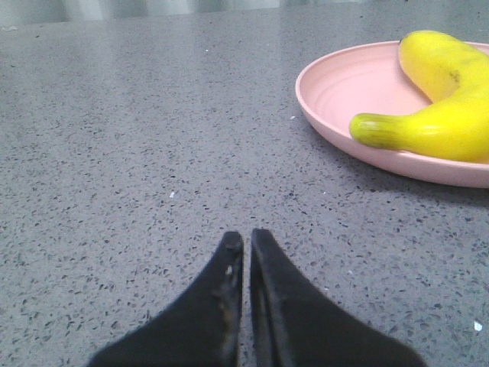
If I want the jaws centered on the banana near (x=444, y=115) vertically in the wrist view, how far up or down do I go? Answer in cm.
Up 3.0 cm.

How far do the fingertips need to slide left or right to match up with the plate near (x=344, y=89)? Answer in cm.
Right 8.7 cm.

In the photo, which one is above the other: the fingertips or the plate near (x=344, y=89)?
The plate near (x=344, y=89).

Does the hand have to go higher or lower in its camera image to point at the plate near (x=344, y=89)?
Up.

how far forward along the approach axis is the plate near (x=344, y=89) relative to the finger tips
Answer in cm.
Approximately 21.9 cm.

